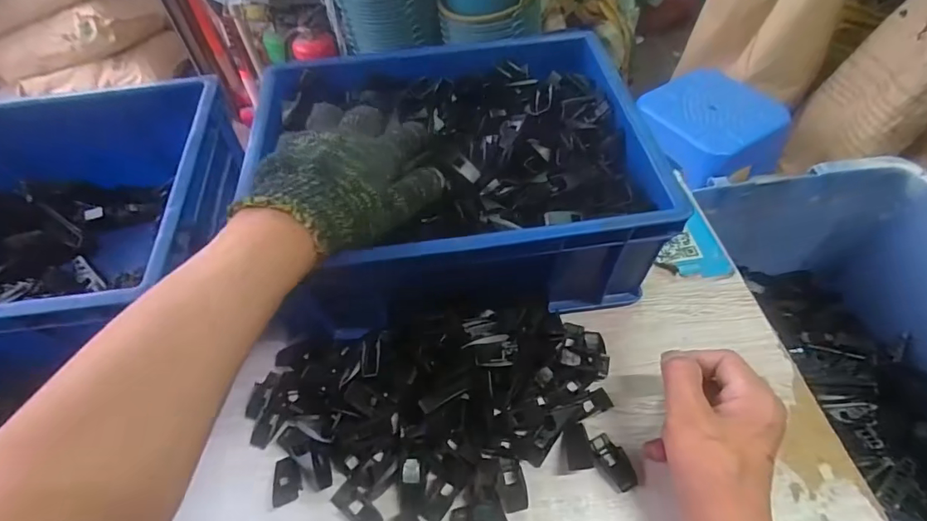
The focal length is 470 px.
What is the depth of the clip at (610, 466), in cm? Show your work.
Edge pixels: (595, 436), (629, 490)
Physical size: about 4.8 cm
Size in the image = sqrt((629 - 595)^2 + (490 - 436)^2) = 64 px
Depth = focal length * physical size / size in the image = 470 * 4.8 / 64 = 35.2 cm
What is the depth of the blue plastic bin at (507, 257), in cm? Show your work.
Edge pixels: (236, 194), (656, 149)
Physical size: about 40.3 cm
Size in the image = sqrt((656 - 236)^2 + (194 - 149)^2) = 422 px
Depth = focal length * physical size / size in the image = 470 * 40.3 / 422 = 44.9 cm
